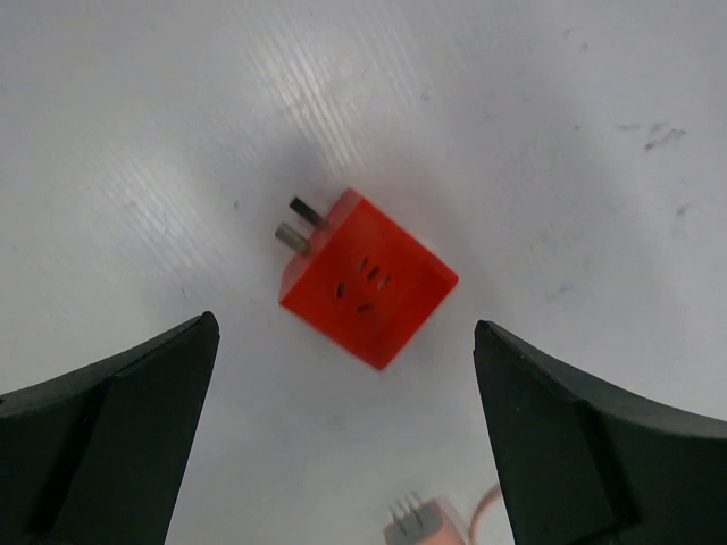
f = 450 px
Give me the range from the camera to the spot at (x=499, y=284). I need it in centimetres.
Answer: 26.6 centimeters
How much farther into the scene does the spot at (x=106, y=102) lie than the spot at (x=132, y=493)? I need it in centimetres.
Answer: 11.7 centimeters
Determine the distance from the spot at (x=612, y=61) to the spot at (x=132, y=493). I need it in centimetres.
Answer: 28.7 centimeters
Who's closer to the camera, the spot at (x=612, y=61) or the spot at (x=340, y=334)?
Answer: the spot at (x=340, y=334)
